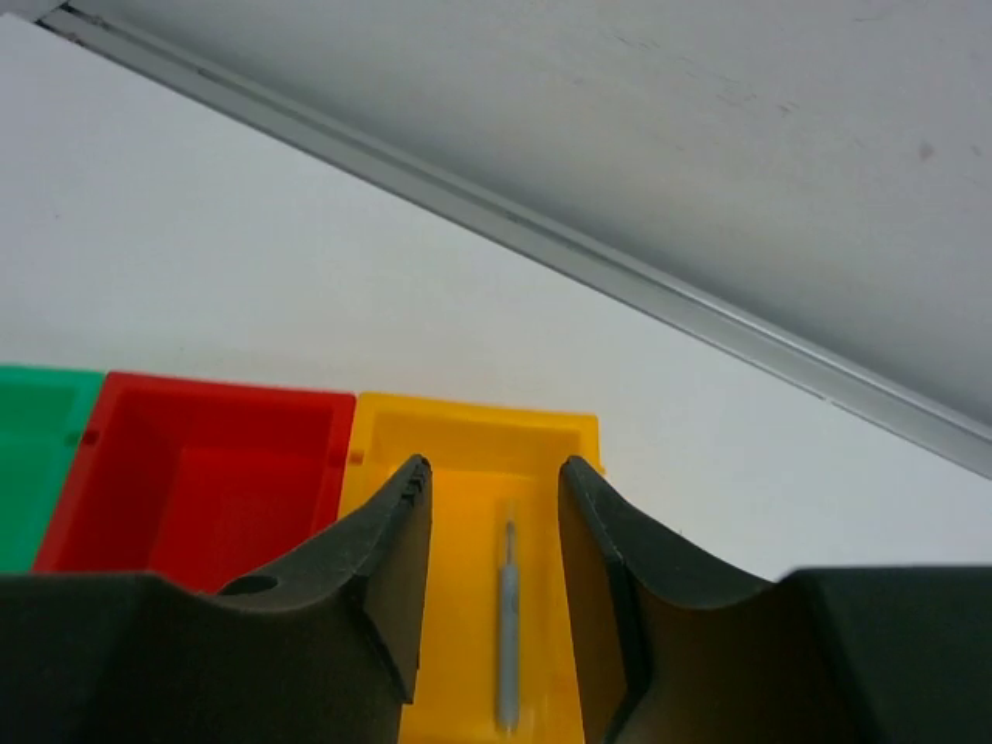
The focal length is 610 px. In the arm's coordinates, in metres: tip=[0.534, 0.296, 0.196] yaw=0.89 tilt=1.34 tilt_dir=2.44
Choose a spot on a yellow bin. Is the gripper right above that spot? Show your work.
Yellow bin: pixel (498, 458)
Where the gripper would land: (469, 599)
Gap right in the image ~ 0.014 m
Gap up in the image ~ 0.069 m
Image right, in the arm's axes = (cos(yaw), sin(yaw)) = (cos(0.89), sin(0.89)) = (0.629, 0.777)
Image up, in the arm's axes = (-sin(yaw), cos(yaw)) = (-0.777, 0.629)
Move = gap right * image right + gap up * image up = 0.014 * (0.629, 0.777) + 0.069 * (-0.777, 0.629) = (-0.045, 0.054) m
New position = tip + move = (0.534, 0.296) + (-0.045, 0.054) = (0.489, 0.350) m
Length of the move = sqrt((-0.045)**2 + 0.054**2) = 0.070 m
Lined up (within 0.02 m)? 0.070 >= 0.02, so no
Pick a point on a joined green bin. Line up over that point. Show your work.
Joined green bin: pixel (47, 403)
Where the gripper would land: (469, 599)
Gap right in the image ~ -0.217 m
Gap up in the image ~ 0.085 m
Image right, in the arm's axes = (cos(yaw), sin(yaw)) = (cos(0.89), sin(0.89)) = (0.629, 0.777)
Image up, in the arm's axes = (-sin(yaw), cos(yaw)) = (-0.777, 0.629)
Move = gap right * image right + gap up * image up = -0.217 * (0.629, 0.777) + 0.085 * (-0.777, 0.629) = (-0.203, -0.115) m
New position = tip + move = (0.534, 0.296) + (-0.203, -0.115) = (0.331, 0.181) m
Length of the move = sqrt((-0.203)**2 + (-0.115)**2) = 0.233 m
Lined up before the move (within 0.02 m)? 0.233 >= 0.02, so no
